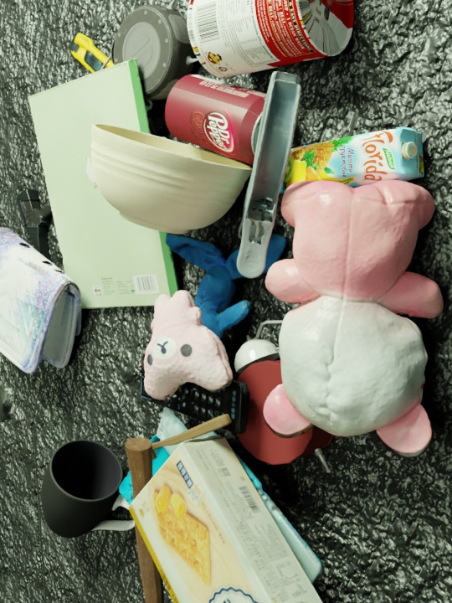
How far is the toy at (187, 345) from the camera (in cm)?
68.8
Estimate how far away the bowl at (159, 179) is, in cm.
70.8
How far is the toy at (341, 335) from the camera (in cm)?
60.6
